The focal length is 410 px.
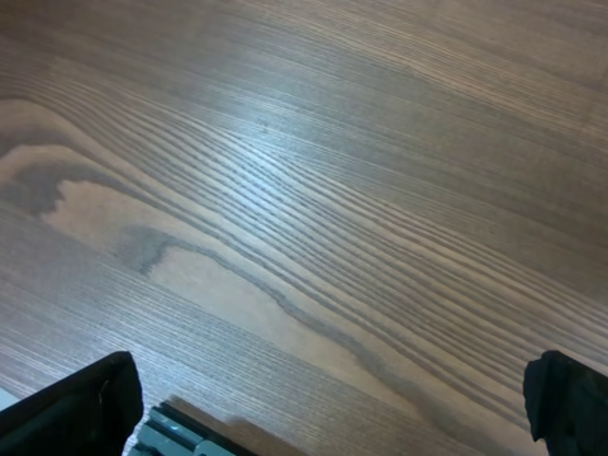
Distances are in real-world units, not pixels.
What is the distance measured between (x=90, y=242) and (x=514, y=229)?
15.10 inches

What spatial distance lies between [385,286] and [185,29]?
325mm

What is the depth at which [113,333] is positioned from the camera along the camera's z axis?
1.249 feet

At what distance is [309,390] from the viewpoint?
34.0cm

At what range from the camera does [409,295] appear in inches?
13.33

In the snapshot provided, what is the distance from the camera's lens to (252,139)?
15.39 inches

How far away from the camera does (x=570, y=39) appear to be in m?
0.35

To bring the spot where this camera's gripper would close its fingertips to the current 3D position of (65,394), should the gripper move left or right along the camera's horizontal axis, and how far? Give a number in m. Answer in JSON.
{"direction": "left", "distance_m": 0.049}

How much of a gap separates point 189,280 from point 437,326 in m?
0.22

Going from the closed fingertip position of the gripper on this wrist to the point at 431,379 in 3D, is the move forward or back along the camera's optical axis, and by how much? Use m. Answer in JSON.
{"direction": "forward", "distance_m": 0.228}

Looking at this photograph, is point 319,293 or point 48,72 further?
point 48,72

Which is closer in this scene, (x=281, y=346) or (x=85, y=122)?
(x=281, y=346)

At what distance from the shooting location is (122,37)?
0.44 metres

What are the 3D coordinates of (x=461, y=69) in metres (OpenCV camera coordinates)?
(0.145, -0.146, 0.366)

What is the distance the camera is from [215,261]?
0.38m

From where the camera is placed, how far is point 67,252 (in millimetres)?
404

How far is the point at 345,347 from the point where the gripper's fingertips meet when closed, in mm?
256

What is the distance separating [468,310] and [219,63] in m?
0.33

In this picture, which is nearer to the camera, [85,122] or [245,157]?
[245,157]

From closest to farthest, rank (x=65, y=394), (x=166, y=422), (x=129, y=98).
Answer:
(x=65, y=394), (x=166, y=422), (x=129, y=98)

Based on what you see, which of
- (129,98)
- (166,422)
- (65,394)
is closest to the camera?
(65,394)

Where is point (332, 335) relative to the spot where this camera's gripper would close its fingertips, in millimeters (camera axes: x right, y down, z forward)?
(17, 56, 250)

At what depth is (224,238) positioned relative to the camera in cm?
37.8

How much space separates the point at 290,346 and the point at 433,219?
163 millimetres

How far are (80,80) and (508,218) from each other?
43.8 centimetres

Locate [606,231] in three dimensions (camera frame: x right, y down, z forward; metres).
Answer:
(0.250, 0.003, 0.318)

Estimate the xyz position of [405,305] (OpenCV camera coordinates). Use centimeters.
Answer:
(8.6, 6.5, 33.8)
